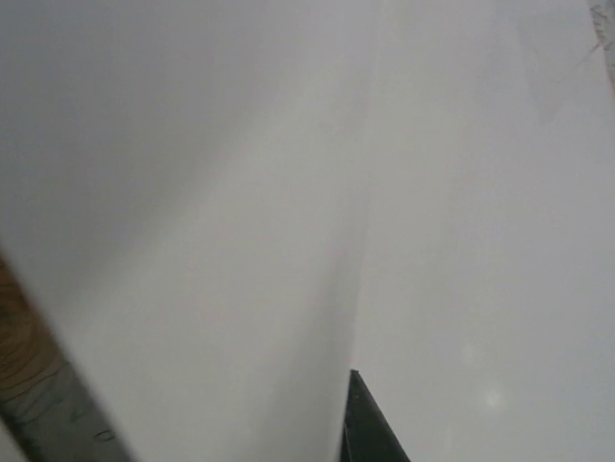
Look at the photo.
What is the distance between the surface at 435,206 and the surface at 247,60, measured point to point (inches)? 3.9
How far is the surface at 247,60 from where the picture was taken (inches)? 6.6
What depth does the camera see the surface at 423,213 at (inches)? 8.0
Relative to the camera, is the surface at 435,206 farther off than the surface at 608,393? No.
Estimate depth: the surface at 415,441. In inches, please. 7.8
